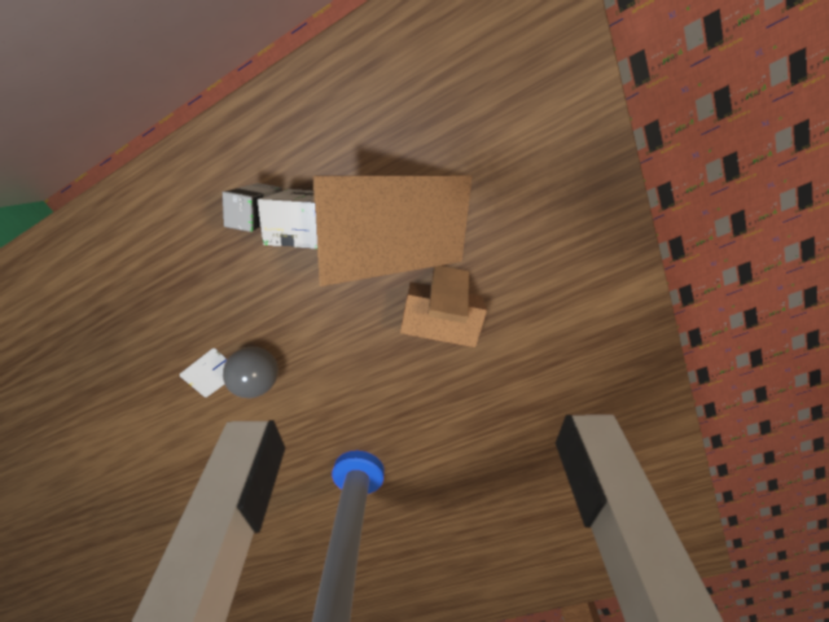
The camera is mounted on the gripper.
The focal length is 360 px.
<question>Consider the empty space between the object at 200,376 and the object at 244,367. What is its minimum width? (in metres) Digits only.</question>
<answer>0.023</answer>
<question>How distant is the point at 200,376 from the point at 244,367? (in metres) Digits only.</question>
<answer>0.143</answer>
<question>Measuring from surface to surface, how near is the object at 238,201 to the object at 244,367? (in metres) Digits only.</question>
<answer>0.185</answer>
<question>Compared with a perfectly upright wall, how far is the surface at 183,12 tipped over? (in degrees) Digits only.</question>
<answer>0</answer>
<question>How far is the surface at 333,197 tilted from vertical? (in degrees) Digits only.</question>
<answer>52</answer>
